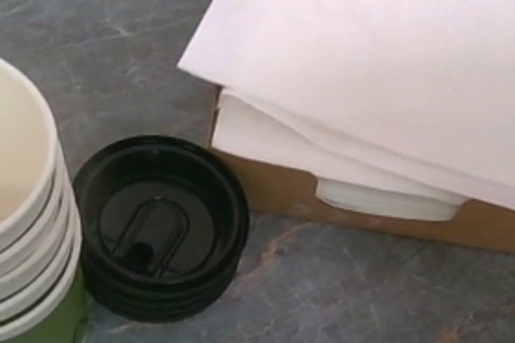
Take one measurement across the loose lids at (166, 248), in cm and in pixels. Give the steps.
Physical size ≈ 9.6 cm
Edges: (155, 136), (174, 319)
Apparent size = √((174 - 155)² + (319 - 136)²) = 184 px
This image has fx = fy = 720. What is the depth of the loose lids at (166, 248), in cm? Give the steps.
Depth = focal length × physical size / apparent size = 720 × 9.6 / 184 = 37.6 cm
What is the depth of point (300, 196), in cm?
40.7
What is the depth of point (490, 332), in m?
0.415
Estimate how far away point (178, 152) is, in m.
0.376
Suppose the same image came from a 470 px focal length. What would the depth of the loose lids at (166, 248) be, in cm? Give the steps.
Depth = focal length × physical size / apparent size = 470 × 9.6 / 184 = 24.5 cm
